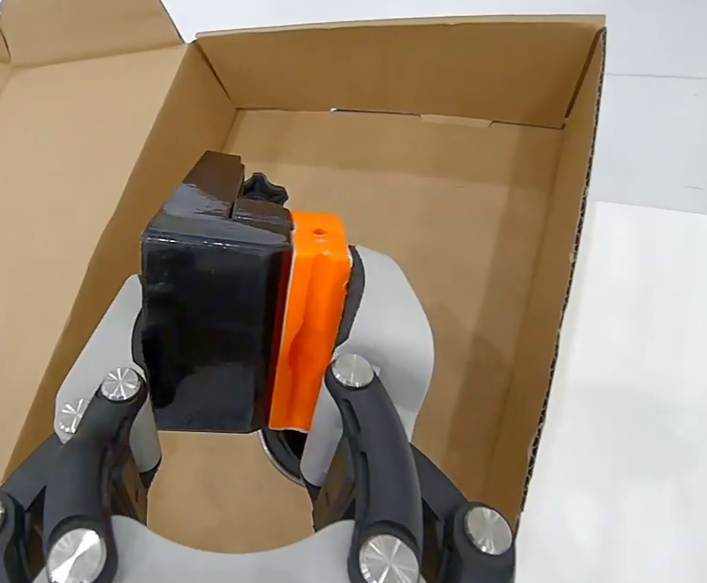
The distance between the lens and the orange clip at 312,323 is 4 inches.
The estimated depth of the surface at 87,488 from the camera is 2 inches.
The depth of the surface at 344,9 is 48 inches.
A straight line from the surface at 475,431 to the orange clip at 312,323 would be 5 inches long.
